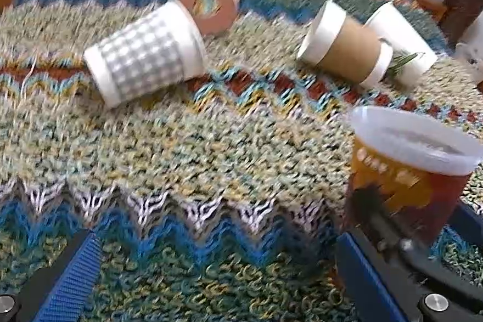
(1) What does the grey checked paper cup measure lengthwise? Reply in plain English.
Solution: Approximately 8.7 cm.
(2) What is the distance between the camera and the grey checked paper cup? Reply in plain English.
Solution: Somewhere near 24.5 cm.
